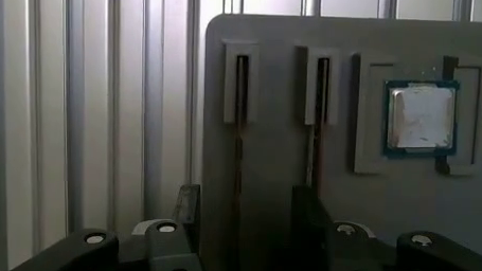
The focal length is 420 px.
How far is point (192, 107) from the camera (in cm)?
21.3
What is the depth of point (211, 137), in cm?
20.7
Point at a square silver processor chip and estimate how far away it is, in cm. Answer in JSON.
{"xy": [422, 108], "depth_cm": 19.6}
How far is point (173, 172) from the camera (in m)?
0.22
